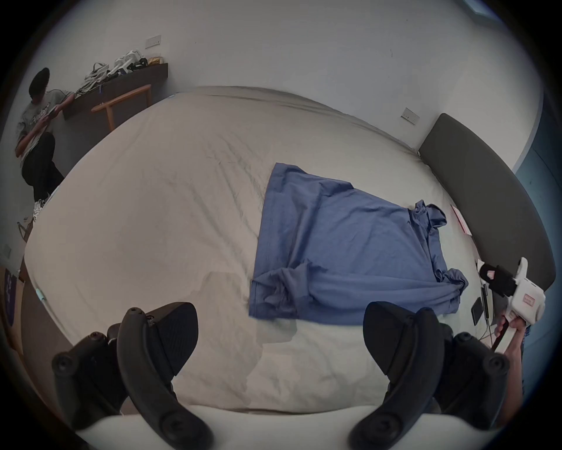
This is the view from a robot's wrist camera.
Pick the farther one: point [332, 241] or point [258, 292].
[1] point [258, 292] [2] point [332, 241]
[2] point [332, 241]
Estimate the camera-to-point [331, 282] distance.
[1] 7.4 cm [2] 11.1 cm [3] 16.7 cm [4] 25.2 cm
[4] 25.2 cm
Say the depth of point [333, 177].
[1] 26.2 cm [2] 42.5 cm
[2] 42.5 cm
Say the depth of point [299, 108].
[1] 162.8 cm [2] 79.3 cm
[2] 79.3 cm
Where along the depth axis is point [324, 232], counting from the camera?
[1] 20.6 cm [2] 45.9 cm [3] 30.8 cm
[3] 30.8 cm
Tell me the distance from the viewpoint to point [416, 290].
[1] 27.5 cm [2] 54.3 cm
[1] 27.5 cm
